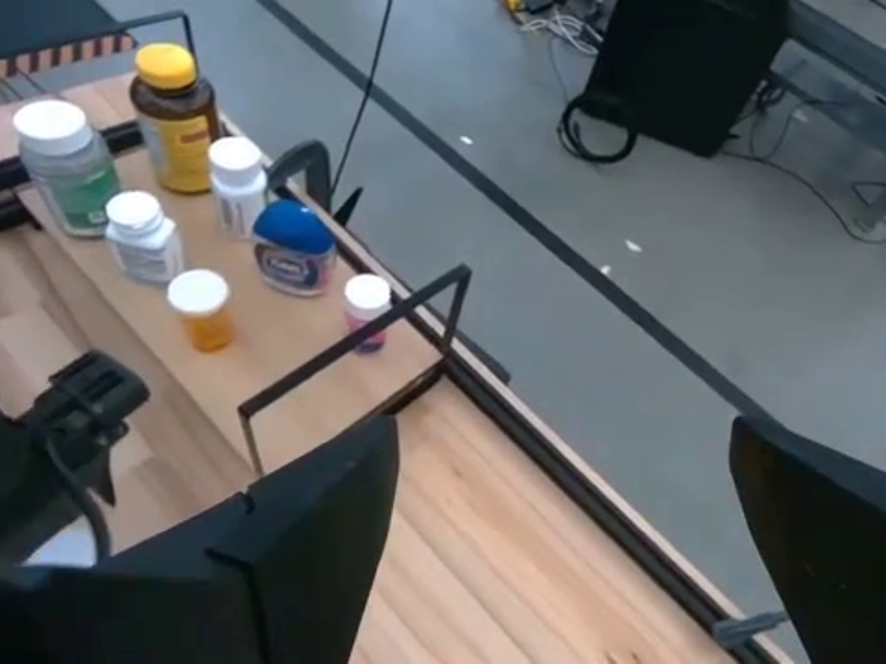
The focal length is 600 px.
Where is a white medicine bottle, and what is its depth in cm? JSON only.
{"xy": [141, 231], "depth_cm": 50.7}
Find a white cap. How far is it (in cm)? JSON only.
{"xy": [50, 122], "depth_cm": 49.9}
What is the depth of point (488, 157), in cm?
220.2
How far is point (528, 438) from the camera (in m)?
0.599
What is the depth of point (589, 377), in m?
1.742
